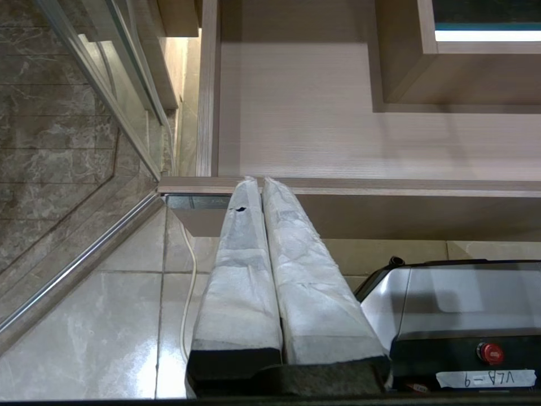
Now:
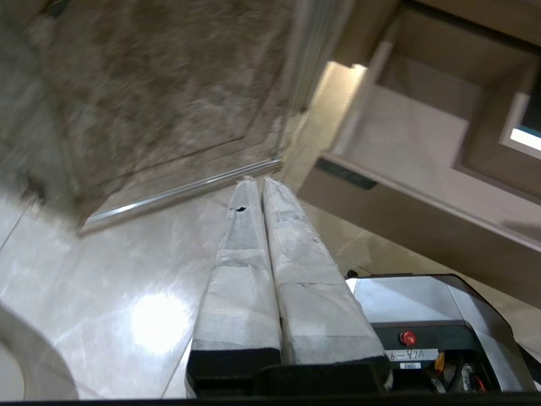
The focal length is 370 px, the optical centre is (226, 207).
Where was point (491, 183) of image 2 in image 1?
[431, 110]
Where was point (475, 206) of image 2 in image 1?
[425, 149]
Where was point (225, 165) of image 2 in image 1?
[101, 222]
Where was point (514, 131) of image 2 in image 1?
[435, 31]
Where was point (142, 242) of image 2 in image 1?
[35, 371]
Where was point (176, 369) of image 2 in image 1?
out of view
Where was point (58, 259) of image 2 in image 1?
out of view
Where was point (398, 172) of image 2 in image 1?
[309, 146]
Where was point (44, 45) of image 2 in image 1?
out of view
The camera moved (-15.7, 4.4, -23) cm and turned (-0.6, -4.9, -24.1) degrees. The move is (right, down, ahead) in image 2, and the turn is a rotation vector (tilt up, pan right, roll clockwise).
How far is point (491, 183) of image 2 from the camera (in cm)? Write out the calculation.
Match in image 1: (431, 110)
Lens distortion: small
With the camera's turn undone = (431, 110) rotated by (0.6, 4.9, 24.1) degrees = (499, 205)
Disparity in y = 205 - 183 = 22 px
Pixels from centre = 205 - 207 = -2 px
Depth = (focal length × move down - pixels from centre × move ahead) / disparity = (370 × 4.4 - (-2) × (-23)) / 22 = (1628 - 46) / 22 = 1582 / 22 = 71.9 cm
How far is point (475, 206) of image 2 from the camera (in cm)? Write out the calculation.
Match in image 1: (425, 149)
Lens distortion: small
With the camera's turn undone = (425, 149) rotated by (0.6, 4.9, 24.1) degrees = (475, 240)
Disparity in y = 240 - 206 = 34 px
Pixels from centre = 240 - 207 = 33 px
Depth = (focal length × move down - pixels from centre × move ahead) / disparity = (370 × 4.4 - 33 × (-23)) / 34 = (1628 - (-759)) / 34 = 2387 / 34 = 70.2 cm
